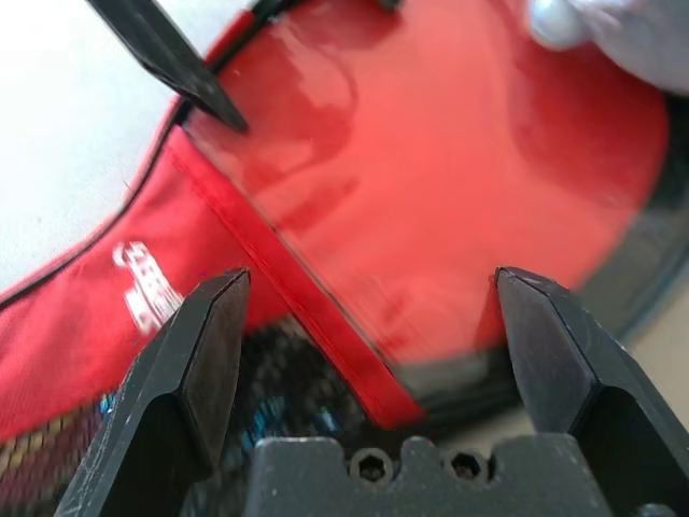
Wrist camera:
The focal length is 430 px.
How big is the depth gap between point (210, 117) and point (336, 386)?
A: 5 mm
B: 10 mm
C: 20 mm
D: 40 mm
D: 40 mm
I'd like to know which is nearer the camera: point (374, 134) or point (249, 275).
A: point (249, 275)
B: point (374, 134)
A: point (249, 275)
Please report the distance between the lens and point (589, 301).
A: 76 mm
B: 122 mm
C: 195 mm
B: 122 mm
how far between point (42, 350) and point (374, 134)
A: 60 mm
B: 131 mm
B: 131 mm
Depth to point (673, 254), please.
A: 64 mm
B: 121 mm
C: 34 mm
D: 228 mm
B: 121 mm
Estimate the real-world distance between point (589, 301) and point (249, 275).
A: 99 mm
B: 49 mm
A: 99 mm
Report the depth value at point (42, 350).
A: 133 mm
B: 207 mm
A: 133 mm
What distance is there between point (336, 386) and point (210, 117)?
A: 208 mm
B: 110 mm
B: 110 mm
